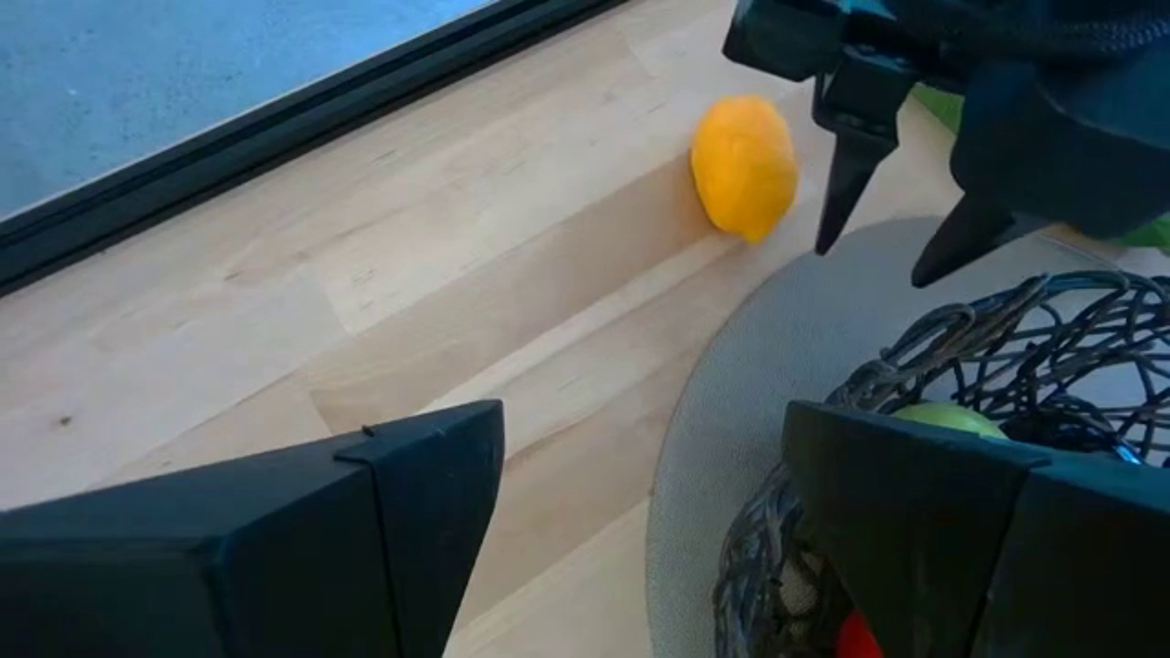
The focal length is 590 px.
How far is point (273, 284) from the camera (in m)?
0.288
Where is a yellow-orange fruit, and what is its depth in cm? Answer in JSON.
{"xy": [744, 167], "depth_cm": 29.3}
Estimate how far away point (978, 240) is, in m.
0.231
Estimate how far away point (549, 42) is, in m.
0.343
